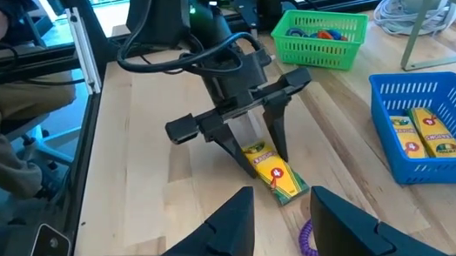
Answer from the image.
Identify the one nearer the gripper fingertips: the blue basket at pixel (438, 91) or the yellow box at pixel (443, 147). The yellow box.
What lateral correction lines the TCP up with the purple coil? Right 1.4 inches.
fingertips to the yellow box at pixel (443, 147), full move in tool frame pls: Right 8.1 inches, down 2.4 inches, forward 8.4 inches.
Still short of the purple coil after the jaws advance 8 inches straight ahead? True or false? False.
